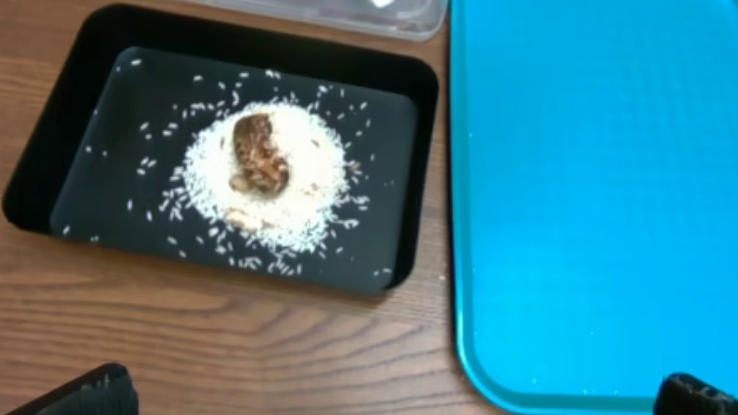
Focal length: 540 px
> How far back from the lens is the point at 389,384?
36.7 centimetres
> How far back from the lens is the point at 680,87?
46.5 centimetres
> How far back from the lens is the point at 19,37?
44.6 centimetres
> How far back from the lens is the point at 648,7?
49.5 centimetres
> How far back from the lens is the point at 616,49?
47.5 centimetres
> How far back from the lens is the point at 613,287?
39.6 centimetres
